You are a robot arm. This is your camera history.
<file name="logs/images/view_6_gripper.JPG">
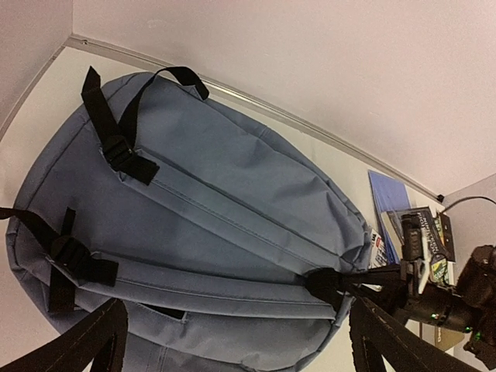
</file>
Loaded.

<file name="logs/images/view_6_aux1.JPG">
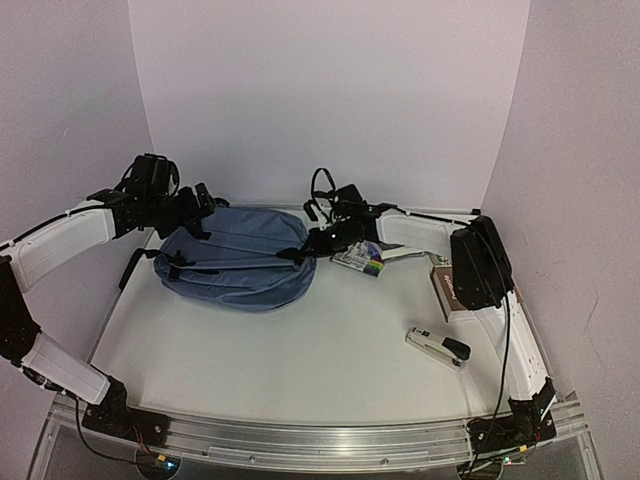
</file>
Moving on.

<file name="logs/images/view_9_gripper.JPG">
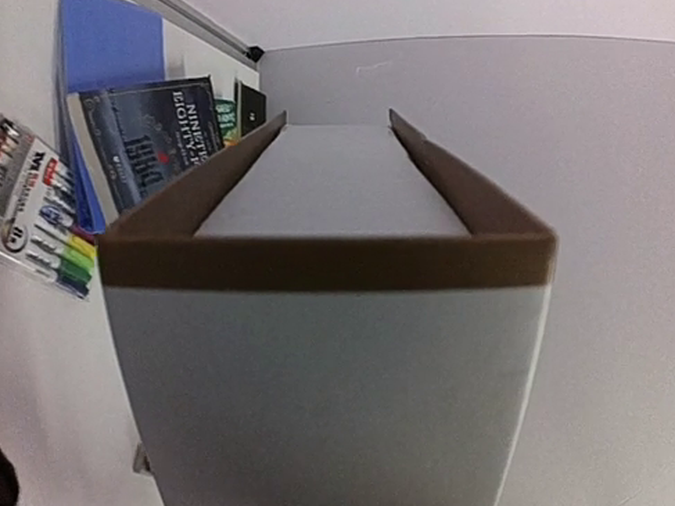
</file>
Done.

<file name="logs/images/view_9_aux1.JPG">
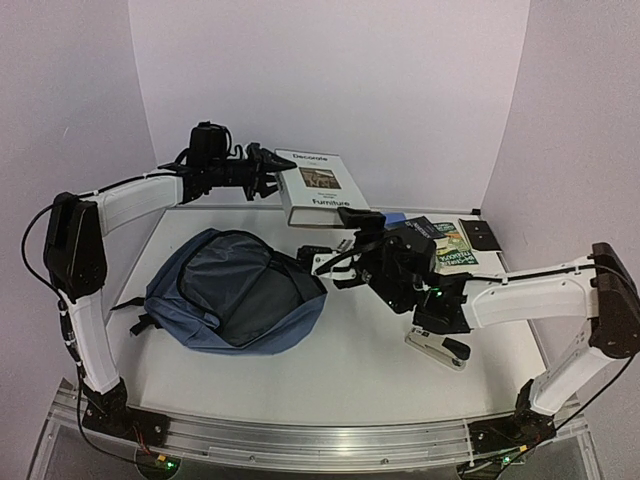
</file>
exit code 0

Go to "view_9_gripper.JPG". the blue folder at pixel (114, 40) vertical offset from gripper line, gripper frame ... up: 3.0 inches
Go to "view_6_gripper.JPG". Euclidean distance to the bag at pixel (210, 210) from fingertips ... 8.5 inches
